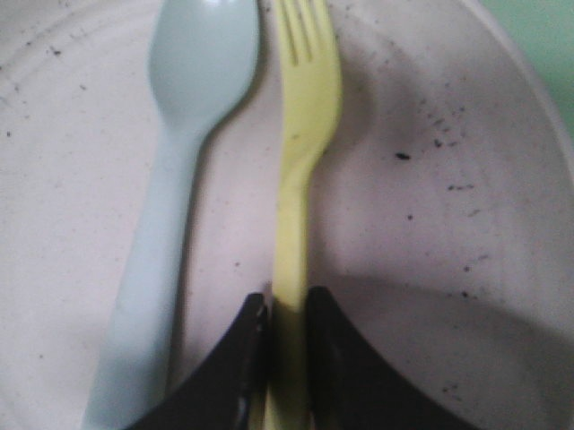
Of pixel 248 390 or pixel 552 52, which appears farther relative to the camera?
pixel 552 52

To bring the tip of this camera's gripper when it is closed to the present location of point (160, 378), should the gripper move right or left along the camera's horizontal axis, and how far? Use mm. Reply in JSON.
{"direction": "left", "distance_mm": 38}

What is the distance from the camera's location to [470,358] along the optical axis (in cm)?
12.1

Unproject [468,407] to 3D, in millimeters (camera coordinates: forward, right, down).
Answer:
(118, 49, 54)

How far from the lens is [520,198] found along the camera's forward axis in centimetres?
12.0

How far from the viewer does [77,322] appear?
135 mm

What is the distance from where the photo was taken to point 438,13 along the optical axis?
12.5cm

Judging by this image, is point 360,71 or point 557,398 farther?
point 360,71

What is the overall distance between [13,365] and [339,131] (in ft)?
0.399

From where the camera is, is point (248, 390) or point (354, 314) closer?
point (248, 390)

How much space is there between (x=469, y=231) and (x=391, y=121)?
0.039 meters

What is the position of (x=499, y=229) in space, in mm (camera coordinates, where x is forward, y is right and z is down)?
(122, 59, 7)

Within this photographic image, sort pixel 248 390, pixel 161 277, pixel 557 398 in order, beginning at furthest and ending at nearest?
pixel 161 277
pixel 557 398
pixel 248 390

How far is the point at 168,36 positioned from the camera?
5.29 inches

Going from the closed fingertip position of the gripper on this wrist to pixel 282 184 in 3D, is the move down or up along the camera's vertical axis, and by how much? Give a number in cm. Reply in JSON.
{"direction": "up", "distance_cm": 3.7}

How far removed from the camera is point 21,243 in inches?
5.49

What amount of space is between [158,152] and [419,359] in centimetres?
9.7

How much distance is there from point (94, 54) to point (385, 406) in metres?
0.134

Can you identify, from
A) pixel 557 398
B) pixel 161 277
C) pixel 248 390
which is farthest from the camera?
pixel 161 277

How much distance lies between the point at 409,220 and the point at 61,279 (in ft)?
0.352

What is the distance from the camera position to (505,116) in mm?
121

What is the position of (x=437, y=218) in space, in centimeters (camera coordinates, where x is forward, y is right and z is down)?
(13.0, 4.5, 0.4)

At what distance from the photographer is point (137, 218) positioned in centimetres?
13.7

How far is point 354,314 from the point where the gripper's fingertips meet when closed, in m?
0.021

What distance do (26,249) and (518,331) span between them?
14.4 cm

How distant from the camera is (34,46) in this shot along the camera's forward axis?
14.4 cm

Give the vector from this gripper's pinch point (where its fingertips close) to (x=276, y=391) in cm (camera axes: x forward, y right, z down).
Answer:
(-1.2, -0.5, 1.2)
